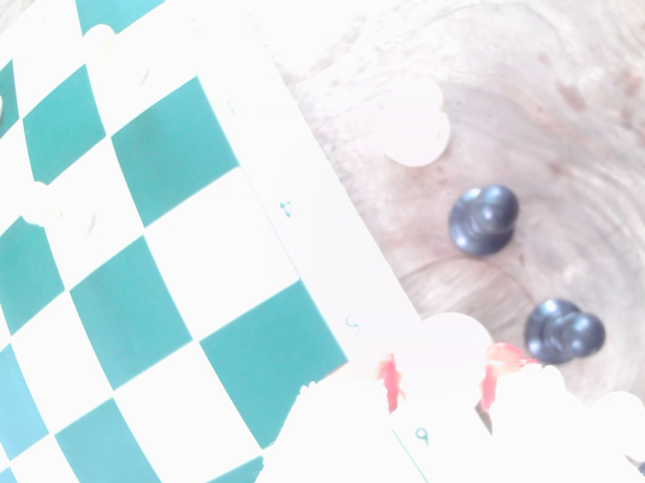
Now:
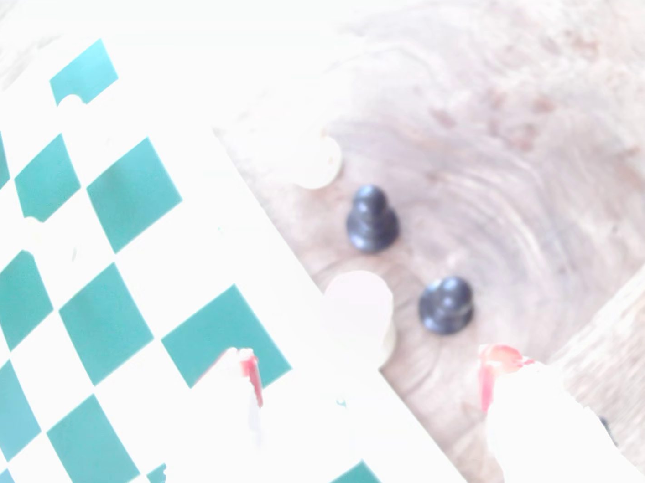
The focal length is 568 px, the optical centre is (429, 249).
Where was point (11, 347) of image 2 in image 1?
[12, 330]
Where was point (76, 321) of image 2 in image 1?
[93, 306]
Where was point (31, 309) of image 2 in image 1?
[37, 286]
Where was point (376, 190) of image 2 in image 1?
[506, 194]
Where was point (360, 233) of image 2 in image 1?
[467, 233]
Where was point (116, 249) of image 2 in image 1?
[146, 221]
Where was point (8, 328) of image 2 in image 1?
[9, 306]
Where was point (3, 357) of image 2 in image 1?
[2, 340]
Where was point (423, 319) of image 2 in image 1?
[528, 342]
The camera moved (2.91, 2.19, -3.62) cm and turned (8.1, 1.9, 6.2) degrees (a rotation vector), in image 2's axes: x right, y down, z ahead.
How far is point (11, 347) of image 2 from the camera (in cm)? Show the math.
Same point in image 1: (12, 330)
Lens distortion: too large to triangulate
Depth by eye ≈ 16.8 cm
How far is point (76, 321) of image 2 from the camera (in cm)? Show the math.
Same point in image 1: (93, 306)
Lens distortion: too large to triangulate
Depth by eye ≈ 17.5 cm
